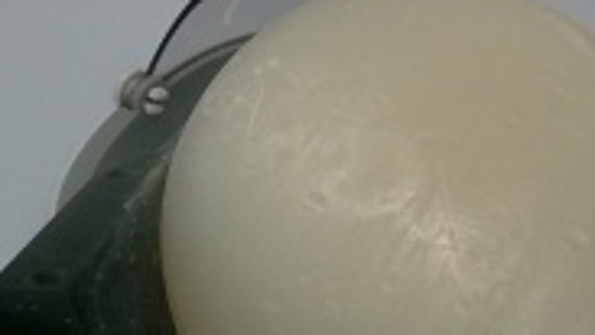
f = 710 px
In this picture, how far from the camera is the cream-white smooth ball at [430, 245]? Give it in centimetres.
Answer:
7.1 cm
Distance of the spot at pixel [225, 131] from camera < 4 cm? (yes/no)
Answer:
no
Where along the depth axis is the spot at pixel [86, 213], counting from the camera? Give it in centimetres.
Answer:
8.1 cm
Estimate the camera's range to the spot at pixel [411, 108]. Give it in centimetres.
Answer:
7.7 cm
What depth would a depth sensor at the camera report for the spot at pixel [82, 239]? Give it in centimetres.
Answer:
7.5 cm
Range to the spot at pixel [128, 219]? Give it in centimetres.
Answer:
8.1 cm
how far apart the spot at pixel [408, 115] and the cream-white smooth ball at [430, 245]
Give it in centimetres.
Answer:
1.5 cm
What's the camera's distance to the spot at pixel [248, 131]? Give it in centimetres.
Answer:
8.0 cm
